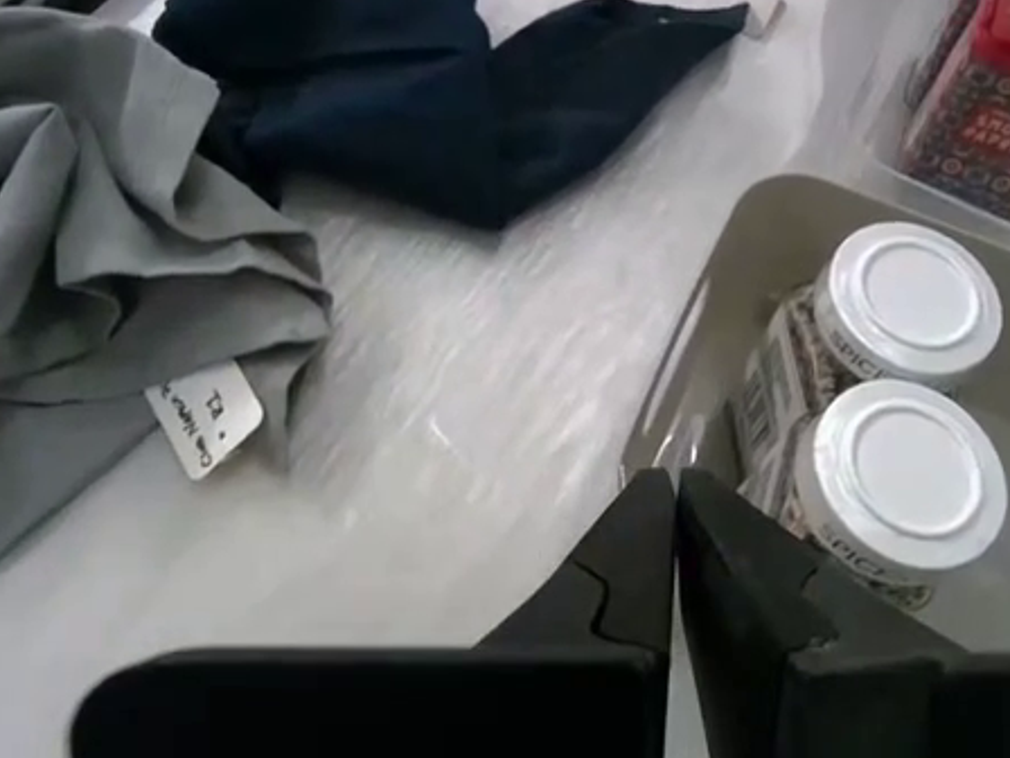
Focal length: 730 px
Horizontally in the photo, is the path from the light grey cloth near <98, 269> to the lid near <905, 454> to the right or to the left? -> Right.
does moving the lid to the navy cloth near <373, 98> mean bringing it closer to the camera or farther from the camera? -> Farther.
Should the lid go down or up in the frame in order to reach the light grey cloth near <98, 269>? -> Up.
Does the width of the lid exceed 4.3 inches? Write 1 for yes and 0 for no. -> 0
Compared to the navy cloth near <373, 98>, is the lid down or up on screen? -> Down.
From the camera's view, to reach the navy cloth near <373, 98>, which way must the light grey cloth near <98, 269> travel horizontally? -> Right.
